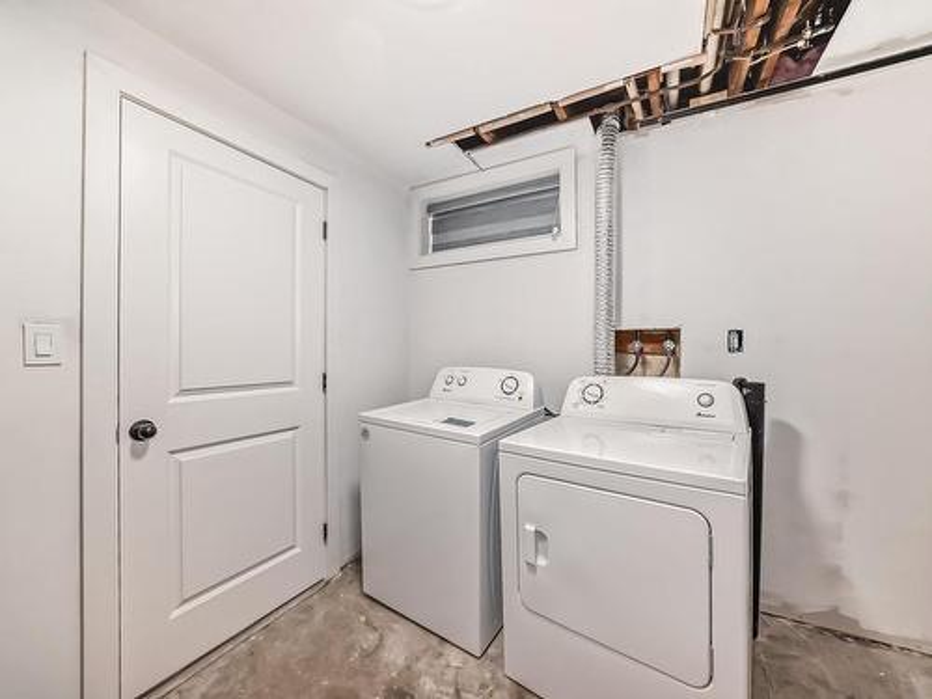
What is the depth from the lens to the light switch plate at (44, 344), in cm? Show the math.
Edges: (41, 322), (41, 366)
Real size parallel to the image plane ≈ 12.9 cm
Apparent size = 366 - 322 = 44 px
Focal length ≈ 380 px
Depth = focal length × real size / apparent size = 380 × 12.9 / 44 = 111.4 cm
